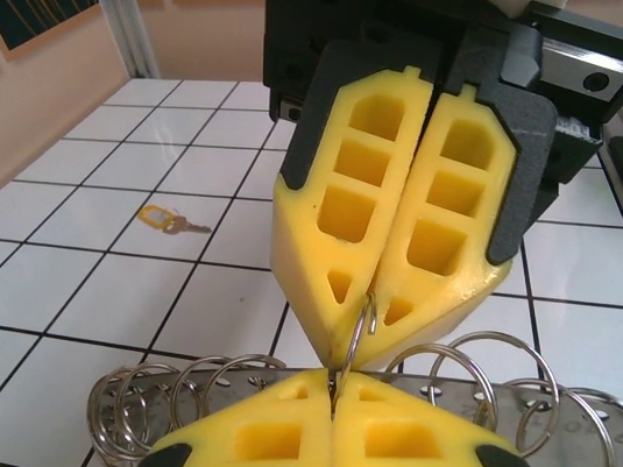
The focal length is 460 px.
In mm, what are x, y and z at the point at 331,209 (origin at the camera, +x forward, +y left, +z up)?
(99, -4, 5)

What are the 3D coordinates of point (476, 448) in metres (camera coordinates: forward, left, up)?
(0.063, -0.023, -0.030)

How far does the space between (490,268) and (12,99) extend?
709mm

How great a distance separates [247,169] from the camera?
55.3 centimetres

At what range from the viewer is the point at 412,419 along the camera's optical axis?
72mm

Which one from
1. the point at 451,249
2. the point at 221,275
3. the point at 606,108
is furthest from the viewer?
the point at 221,275

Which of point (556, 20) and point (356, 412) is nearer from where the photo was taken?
point (356, 412)

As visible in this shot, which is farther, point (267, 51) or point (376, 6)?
point (267, 51)

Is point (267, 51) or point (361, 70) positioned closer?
point (361, 70)

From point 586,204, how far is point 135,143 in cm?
55.0

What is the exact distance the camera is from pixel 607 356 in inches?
13.01

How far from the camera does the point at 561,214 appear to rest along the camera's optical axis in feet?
1.46

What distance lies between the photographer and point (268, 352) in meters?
0.36

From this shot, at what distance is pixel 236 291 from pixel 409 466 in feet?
1.19

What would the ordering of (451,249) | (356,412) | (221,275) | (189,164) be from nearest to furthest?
(356,412)
(451,249)
(221,275)
(189,164)

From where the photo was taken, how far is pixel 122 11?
778 millimetres

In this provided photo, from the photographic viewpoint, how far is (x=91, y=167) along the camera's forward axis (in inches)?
23.15

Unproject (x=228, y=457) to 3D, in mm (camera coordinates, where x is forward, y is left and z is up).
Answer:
(65, 12, -31)

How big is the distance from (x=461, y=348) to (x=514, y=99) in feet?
0.93

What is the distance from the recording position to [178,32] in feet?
2.63

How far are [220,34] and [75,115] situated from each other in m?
0.27

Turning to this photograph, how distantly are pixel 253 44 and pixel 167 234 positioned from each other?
445 millimetres

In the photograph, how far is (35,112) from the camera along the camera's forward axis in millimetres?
656
